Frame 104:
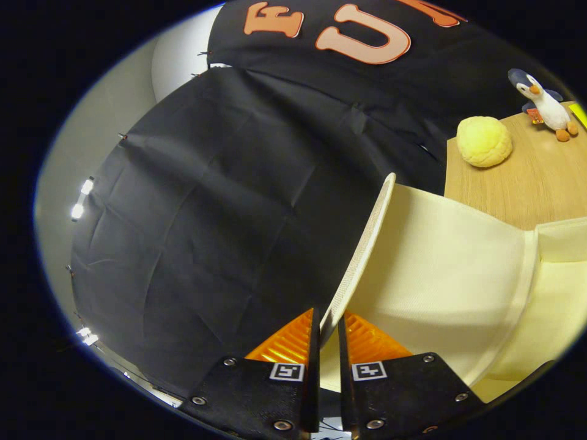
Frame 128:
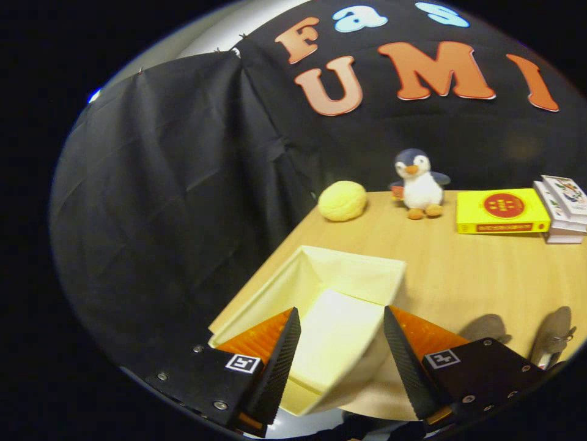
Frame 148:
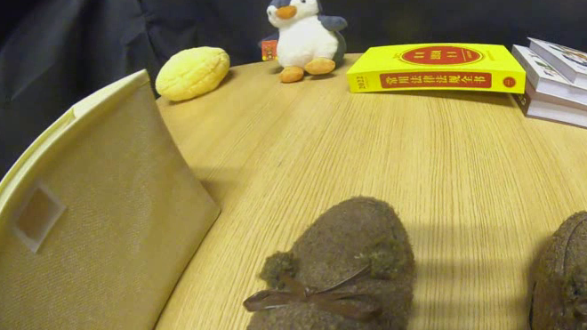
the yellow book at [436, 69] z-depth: 35.1 cm
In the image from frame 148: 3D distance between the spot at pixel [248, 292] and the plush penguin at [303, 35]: 48.0 cm
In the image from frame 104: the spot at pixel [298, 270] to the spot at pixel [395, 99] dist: 87.9 cm
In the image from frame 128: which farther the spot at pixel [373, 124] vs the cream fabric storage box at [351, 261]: the spot at pixel [373, 124]
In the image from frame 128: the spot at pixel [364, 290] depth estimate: 32.0 cm
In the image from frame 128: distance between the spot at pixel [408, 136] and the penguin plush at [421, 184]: 27.1 cm
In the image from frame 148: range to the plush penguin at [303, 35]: 49.2 cm
